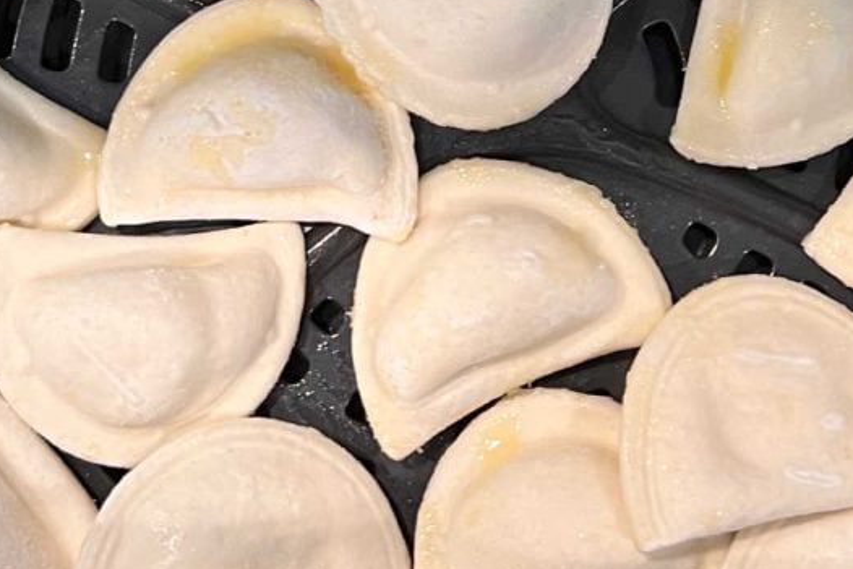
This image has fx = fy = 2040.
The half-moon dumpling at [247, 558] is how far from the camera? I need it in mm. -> 445 mm
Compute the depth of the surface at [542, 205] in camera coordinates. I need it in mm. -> 457 mm
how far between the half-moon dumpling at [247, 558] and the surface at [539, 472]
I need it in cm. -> 6.6 cm
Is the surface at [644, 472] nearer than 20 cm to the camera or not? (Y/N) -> N
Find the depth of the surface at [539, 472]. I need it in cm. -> 44.9 cm
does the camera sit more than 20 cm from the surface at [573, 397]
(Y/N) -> Y
